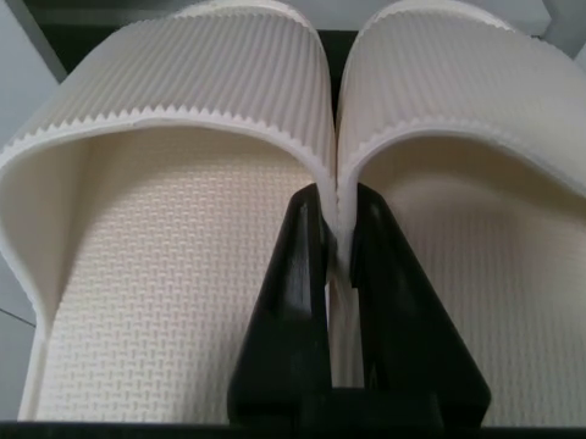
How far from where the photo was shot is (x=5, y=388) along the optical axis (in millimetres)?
761

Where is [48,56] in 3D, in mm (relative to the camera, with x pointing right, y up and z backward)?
(-126, 84, -210)

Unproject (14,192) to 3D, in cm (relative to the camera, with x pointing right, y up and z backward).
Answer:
(-8.4, 0.8, -12.3)

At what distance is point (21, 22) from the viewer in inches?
7.66

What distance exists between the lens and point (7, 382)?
2.513 ft

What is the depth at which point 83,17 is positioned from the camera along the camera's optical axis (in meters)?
0.257

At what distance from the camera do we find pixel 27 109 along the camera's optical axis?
0.239 meters

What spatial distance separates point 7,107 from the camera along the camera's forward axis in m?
0.239

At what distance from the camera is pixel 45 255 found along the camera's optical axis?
0.133 metres

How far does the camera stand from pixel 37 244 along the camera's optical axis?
132 millimetres

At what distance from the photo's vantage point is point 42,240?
134mm
